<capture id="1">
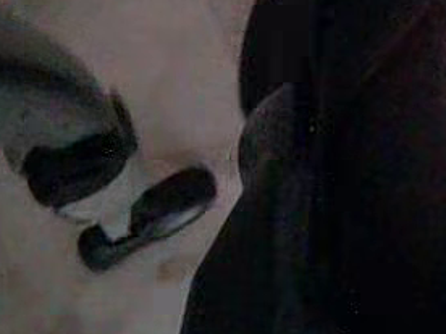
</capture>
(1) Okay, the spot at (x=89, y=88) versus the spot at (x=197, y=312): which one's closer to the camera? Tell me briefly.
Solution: The spot at (x=197, y=312), by the look of it.
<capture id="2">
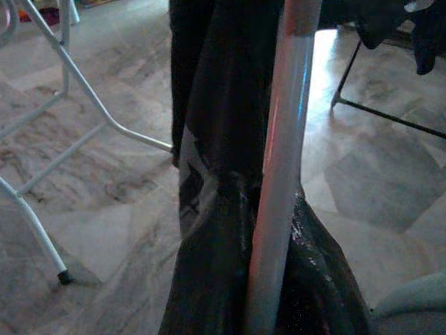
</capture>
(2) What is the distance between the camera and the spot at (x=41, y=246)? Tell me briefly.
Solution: 0.82 m, roughly.
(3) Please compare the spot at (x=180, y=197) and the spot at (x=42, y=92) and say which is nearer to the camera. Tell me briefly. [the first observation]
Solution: The spot at (x=42, y=92) is nearer the lens.
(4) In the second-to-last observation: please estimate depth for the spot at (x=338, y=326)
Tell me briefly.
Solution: 0.06 m.
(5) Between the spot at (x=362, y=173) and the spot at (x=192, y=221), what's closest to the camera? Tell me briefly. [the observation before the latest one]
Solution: The spot at (x=362, y=173) is nearer.
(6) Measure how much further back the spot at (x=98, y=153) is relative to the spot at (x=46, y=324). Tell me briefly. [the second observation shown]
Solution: by 0.32 m
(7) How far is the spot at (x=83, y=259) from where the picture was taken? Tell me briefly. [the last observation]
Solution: Looks like 0.80 m.
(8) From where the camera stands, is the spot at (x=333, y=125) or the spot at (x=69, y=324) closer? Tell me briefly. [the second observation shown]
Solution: The spot at (x=69, y=324), by the look of it.
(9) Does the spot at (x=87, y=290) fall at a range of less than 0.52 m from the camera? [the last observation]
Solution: No
